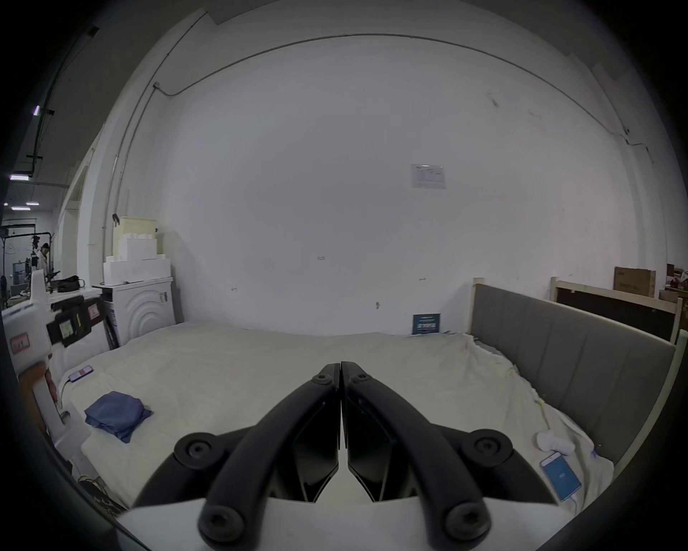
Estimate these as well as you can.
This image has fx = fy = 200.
farther item, the spot at <244, 414> vs the spot at <436, 349> - The spot at <436, 349>
the spot at <213, 297> distance from lens - 1.334 meters
the spot at <291, 353> depth from viewpoint - 0.927 meters
point-to-point distance the spot at <354, 236>–the spot at <291, 353> - 0.739 meters
